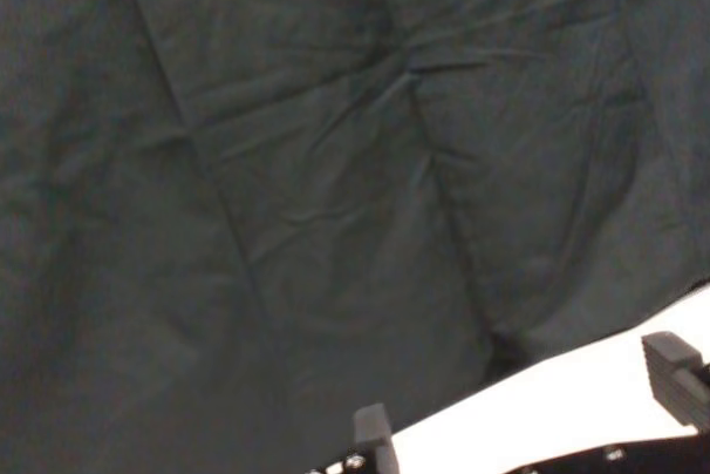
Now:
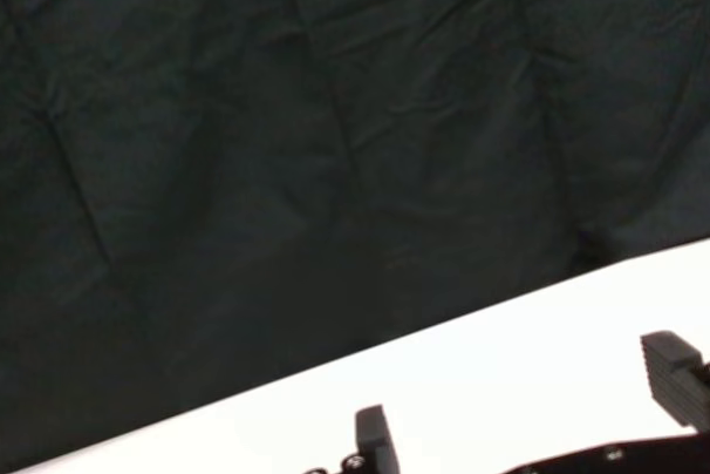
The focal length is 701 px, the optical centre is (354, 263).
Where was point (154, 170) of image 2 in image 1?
[0, 306]
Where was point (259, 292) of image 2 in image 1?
[142, 444]
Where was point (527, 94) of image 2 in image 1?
[431, 194]
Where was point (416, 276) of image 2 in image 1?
[329, 402]
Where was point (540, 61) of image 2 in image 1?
[441, 160]
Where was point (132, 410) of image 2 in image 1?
out of view
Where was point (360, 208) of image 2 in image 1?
[261, 330]
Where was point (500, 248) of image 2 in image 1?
[417, 360]
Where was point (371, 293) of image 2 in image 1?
[279, 428]
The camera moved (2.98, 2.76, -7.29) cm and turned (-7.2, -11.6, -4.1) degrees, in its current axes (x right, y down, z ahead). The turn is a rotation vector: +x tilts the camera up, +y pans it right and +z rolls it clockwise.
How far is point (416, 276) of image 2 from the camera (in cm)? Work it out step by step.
In image 1: (329, 402)
Lens distortion: small
With the camera's turn undone = (329, 402) rotated by (7.2, 11.6, 4.1) degrees = (465, 316)
Parallax in x = 465 - 416 = 49 px
Pixels from centre = 465 - 354 = 111 px
Depth = (focal length * move right - pixels from centre * move ahead) / parallax = (701 * 2.98 - 111 * (-7.29)) / 49 = (2088.98 - (-809.19)) / 49 = 2898.17 / 49 = 59.1 cm
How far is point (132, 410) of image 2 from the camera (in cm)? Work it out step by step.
In image 1: out of view, so can't triangulate
Estimated depth: about 58.4 cm
